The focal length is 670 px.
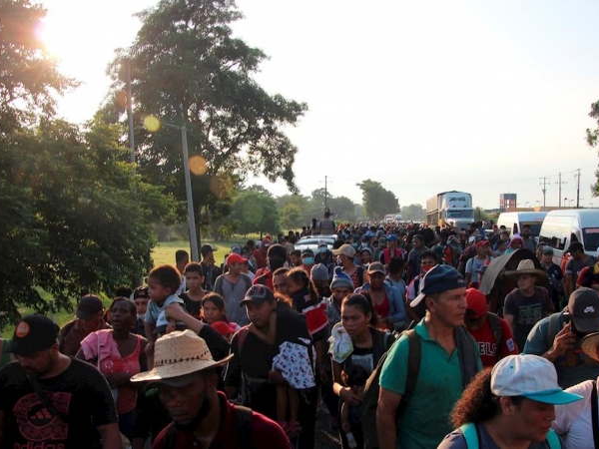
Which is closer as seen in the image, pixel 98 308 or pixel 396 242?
pixel 98 308

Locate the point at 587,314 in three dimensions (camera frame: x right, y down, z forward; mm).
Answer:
(1819, 571, 4126)

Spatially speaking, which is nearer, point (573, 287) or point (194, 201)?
point (573, 287)

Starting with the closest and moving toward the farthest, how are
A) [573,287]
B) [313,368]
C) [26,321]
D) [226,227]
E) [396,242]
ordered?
[26,321] → [313,368] → [573,287] → [396,242] → [226,227]

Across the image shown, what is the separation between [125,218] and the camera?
51.2 feet

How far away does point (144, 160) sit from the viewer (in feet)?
109

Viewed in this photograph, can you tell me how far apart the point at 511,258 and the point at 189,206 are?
20727 millimetres

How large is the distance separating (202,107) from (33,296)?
73.5 feet

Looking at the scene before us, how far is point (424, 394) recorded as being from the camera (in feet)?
11.6

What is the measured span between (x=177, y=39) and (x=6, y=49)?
67.8 ft

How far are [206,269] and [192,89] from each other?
71.2ft

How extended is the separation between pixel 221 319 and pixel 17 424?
2741 millimetres

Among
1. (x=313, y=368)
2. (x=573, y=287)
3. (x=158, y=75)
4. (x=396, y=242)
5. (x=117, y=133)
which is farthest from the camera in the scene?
(x=158, y=75)

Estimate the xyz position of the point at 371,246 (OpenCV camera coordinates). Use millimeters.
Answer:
(2016, 625, 18509)

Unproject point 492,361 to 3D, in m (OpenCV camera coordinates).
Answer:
(1.35, 0.96, 4.62)

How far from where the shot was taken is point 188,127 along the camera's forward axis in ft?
109

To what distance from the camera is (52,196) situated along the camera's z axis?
1426 centimetres

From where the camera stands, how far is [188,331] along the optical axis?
123 inches

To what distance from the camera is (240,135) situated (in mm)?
35234

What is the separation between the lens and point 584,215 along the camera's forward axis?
1654 cm

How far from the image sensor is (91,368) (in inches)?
153

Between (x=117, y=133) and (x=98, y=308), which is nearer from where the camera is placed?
(x=98, y=308)

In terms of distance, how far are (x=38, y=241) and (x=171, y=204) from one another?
9.45m
